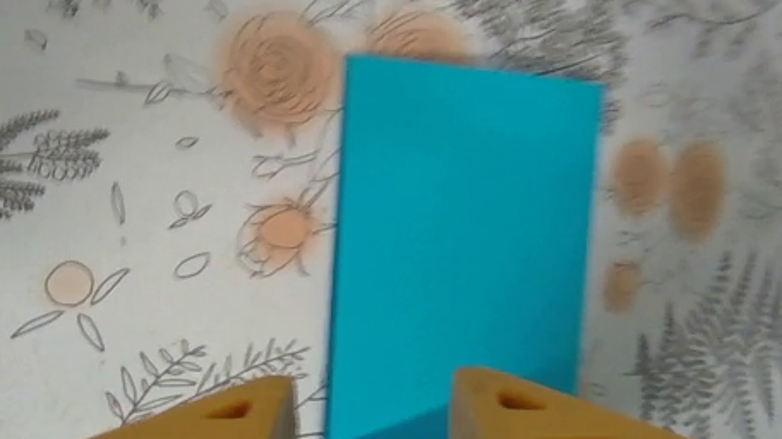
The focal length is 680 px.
From the lens, the paper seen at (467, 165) is about 19.4 cm away.
The arm's lateral step to align the jaws with the paper is 2.8 cm to the right.
